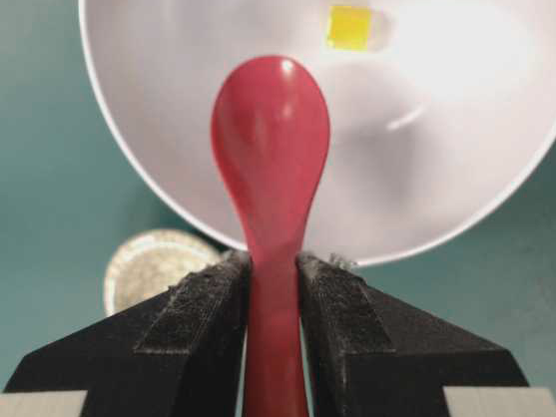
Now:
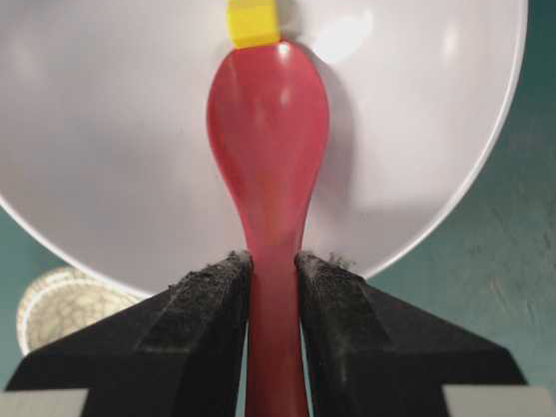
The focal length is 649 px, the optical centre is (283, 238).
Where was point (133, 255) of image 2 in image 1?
[231, 213]
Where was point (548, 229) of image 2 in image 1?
out of view
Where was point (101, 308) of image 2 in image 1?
[180, 275]
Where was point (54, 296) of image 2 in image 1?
[142, 258]
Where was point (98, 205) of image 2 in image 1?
[204, 168]
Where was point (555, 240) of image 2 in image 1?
out of view
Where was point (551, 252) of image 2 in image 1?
out of view
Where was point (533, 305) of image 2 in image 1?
out of view
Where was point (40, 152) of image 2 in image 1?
[161, 117]
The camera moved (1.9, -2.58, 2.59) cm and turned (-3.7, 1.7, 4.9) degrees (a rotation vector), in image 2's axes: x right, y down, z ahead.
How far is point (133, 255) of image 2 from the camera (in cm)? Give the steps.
In image 1: (231, 213)
Lens distortion: small
Without the rotation = (231, 213) rotated by (3.7, -1.7, -4.9) degrees = (208, 176)
Parallax in y = 176 - 255 = -79 px
Pixels from centre = 176 - 238 = -62 px
Depth = (focal length × move down - pixels from centre × move ahead) / parallax = (649 × (-2.58) - (-62) × 2.59) / (-79) = (-1674.42 - (-160.58)) / (-79) = -1513.84 / (-79) = 19.2 cm
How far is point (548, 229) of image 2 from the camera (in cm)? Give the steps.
In image 1: out of view, so can't triangulate
Depth by eye ≈ 24.2 cm
